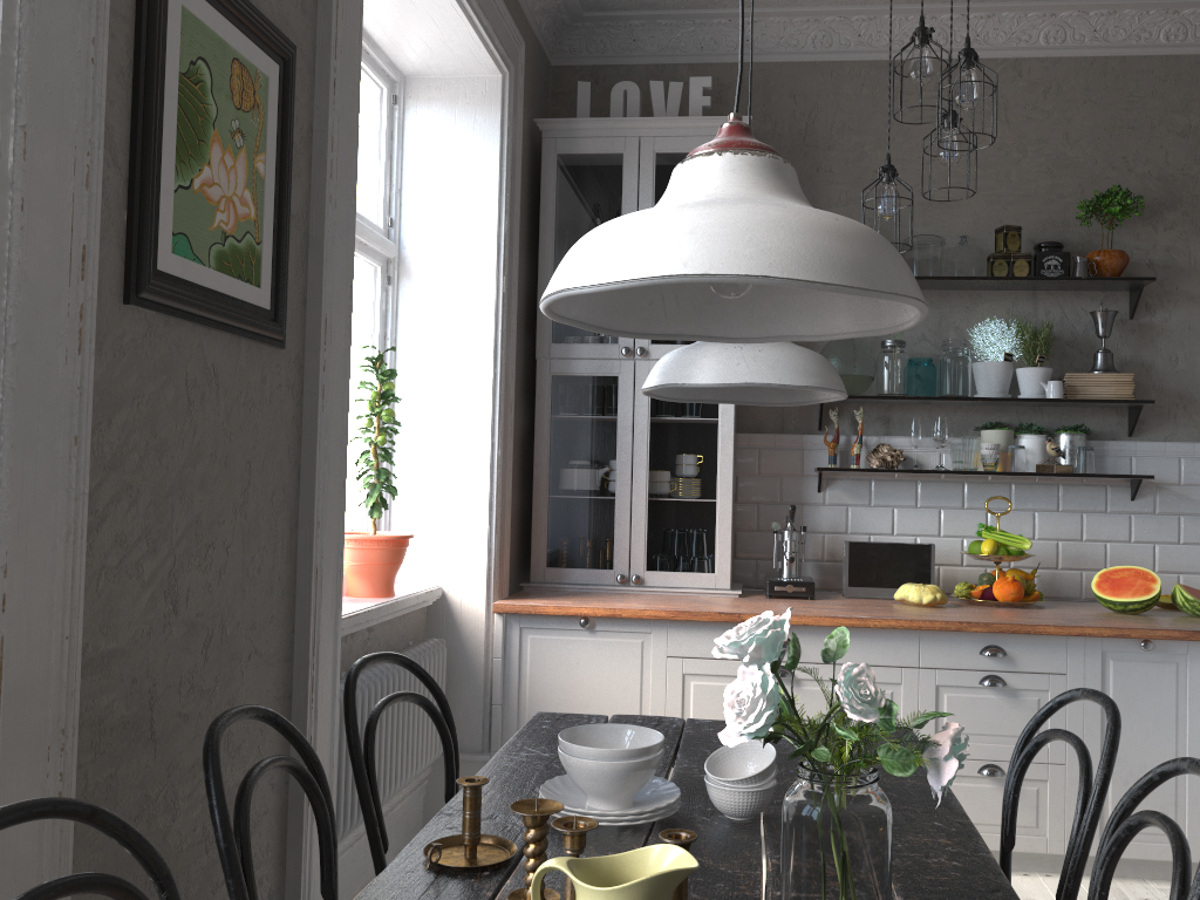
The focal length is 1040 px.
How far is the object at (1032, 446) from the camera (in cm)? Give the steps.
Opposite edges: (1026, 422), (1033, 471)
True span ≈ 20.6 cm
Span in the image = sqrt((1033 - 1026)^2 + (471 - 422)^2) = 49 px
Depth = focal length * true span / span in the image = 1040 * 20.6 / 49 = 437.2 cm
